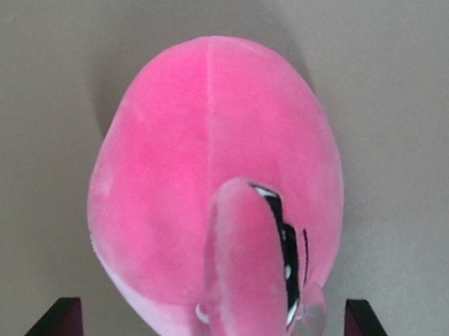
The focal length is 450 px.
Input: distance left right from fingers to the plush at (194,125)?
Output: Roughly 1.1 centimeters to the left.
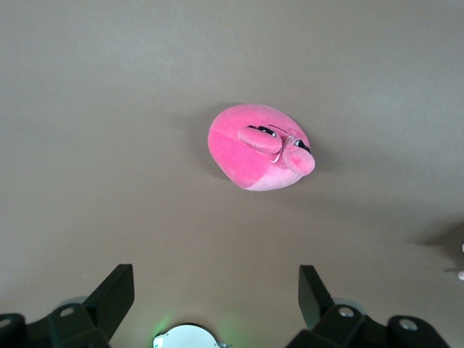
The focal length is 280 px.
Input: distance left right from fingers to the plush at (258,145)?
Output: Roughly 4.3 centimeters to the right.
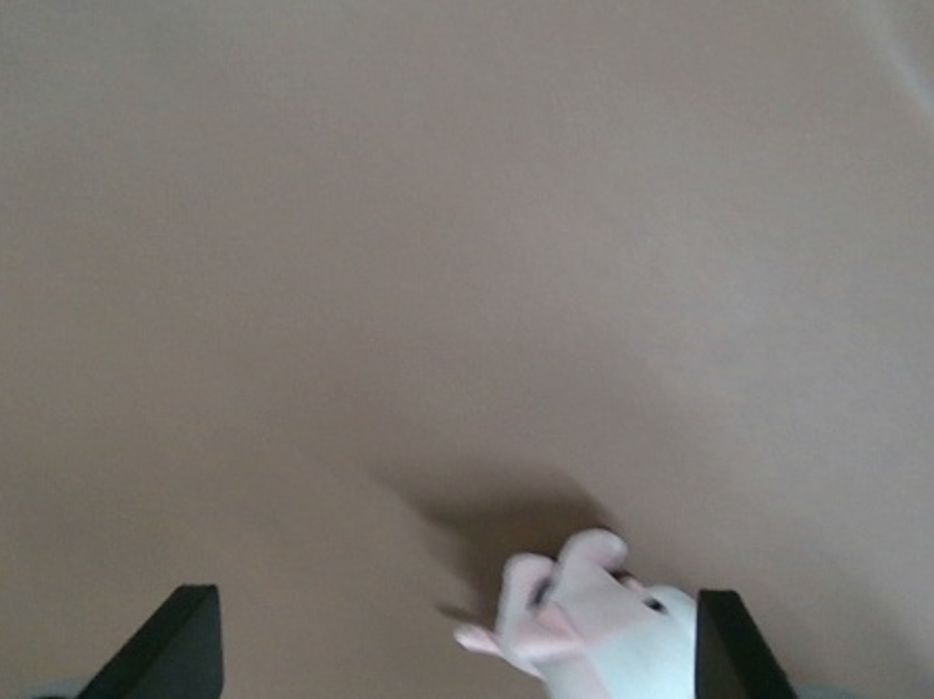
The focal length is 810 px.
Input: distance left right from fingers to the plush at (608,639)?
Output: Roughly 7.2 centimeters to the right.
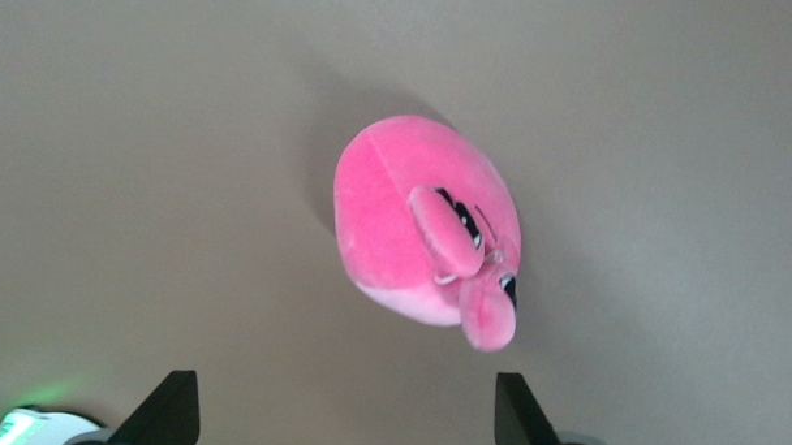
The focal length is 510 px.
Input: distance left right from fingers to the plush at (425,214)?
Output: Roughly 3.8 centimeters to the right.
